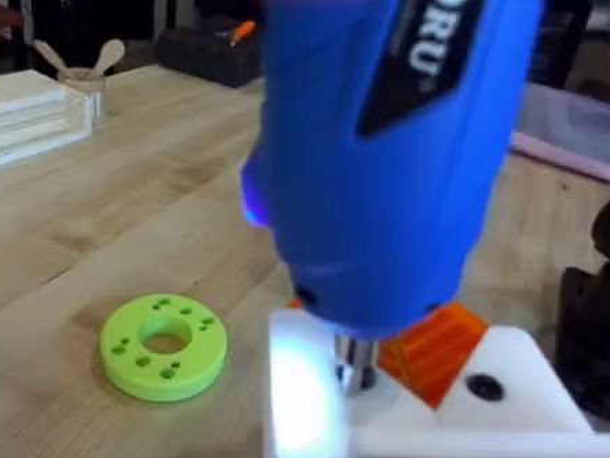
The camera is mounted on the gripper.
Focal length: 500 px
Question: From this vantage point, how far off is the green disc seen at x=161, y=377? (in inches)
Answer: I'd estimate 13.2 in.

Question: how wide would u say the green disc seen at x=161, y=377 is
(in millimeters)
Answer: roughly 89 mm

